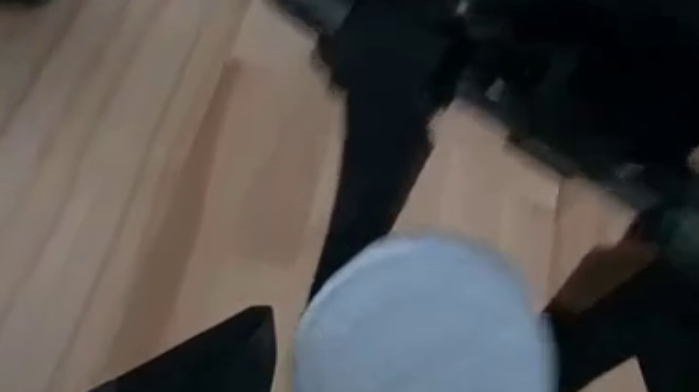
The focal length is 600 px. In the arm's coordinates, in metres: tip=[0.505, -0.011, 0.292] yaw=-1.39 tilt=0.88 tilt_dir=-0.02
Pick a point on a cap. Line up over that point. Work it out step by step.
Cap: pixel (420, 368)
Going straight down, the gripper lands at: (469, 341)
Offset right in the picture ≈ -0.010 m
Offset up in the picture ≈ -0.007 m
Picture right, in the arm's axes = (cos(yaw), sin(yaw)) = (cos(-1.39), sin(-1.39)) = (0.180, -0.984)
Picture up, in the arm's axes = (-sin(yaw), cos(yaw)) = (0.984, 0.180)
Move = offset right * picture right + offset up * picture up = -0.010 * (0.180, -0.984) + (-0.007) * (0.984, 0.180) = (-0.009, 0.009) m
New position = tip + move = (0.505, -0.011) + (-0.009, 0.009) = (0.496, -0.002) m
Distance to move = sqrt((-0.009)^2 + 0.009^2) = 0.013 m
Lined up to begin with (within 0.02 m)? 0.013 < 0.02, so yes
